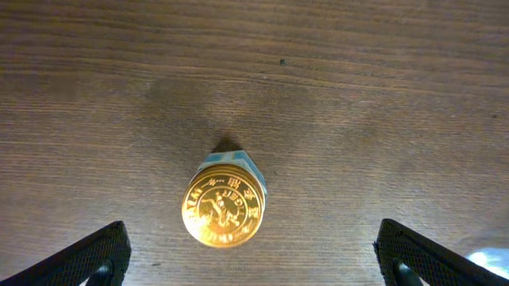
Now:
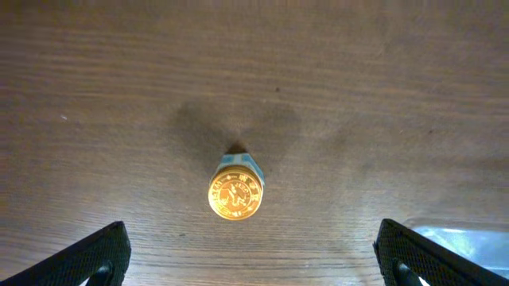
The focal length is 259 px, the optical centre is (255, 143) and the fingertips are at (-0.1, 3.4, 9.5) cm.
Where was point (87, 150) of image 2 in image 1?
[24, 150]
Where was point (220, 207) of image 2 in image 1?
[201, 229]
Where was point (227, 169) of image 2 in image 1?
[209, 170]
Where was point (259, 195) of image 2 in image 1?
[259, 208]
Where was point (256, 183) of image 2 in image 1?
[254, 190]
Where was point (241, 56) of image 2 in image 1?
[230, 16]
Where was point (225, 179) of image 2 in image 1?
[207, 184]
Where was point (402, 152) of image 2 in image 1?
[454, 146]
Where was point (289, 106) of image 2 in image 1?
[299, 84]
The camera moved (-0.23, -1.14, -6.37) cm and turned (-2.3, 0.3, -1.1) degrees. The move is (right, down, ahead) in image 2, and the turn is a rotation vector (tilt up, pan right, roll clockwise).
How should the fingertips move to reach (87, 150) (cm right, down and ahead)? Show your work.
Match in image 1: (24, 150)
Lens distortion: small
Corrected for the turn = (24, 150) rotated by (2.3, -0.3, 1.1) degrees = (22, 135)
Shift in x = 22 − 87 = -65 px
Pixels from centre = 22 − 255 = -233 px
Depth = (focal length × move right − pixels from centre × move ahead) / shift = (259 × (-0.23) − (-233) × (-6.37)) / (-65) = (-59.57 − 1484.21) / (-65) = -1543.78 / (-65) = 23.8 cm
Right of the camera = (x − centre x) × depth / focal length = (87 − 255) × 23.8 / 259 = -15.4 cm
Down from the camera = (y − centre y) × depth / focal length = (150 − 143) × 23.8 / 259 = 0.6 cm
From the fingertips = (right, down, depth) − fingertips = (-15.4, 0.6, 23.8) − (-0.1, 3.4, 9.5) = (-15.3, -2.8, 14.3) cm
Would closing now pinch that exact spot? no
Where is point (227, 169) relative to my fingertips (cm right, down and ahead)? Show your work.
Match in image 1: (209, 170)
Lens distortion: small
Corrected for the turn = (209, 170) rotated by (2.3, -0.3, 1.1) degrees = (207, 159)
Shift in x = 207 − 227 = -20 px
Pixels from centre = 207 − 255 = -48 px
Depth = (focal length × move right − pixels from centre × move ahead) / shift = (259 × (-0.23) − (-48) × (-6.37)) / (-20) = (-59.57 − 305.76) / (-20) = -365.33 / (-20) = 18.3 cm
Right of the camera = (x − centre x) × depth / focal length = (227 − 255) × 18.3 / 259 = -2.0 cm
Down from the camera = (y − centre y) × depth / focal length = (169 − 143) × 18.3 / 259 = 1.8 cm
From the fingertips = (right, down, depth) − fingertips = (-2.0, 1.8, 18.3) − (-0.1, 3.4, 9.5) = (-1.9, -1.6, 8.8) cm
Would closing now pinch that exact spot? no
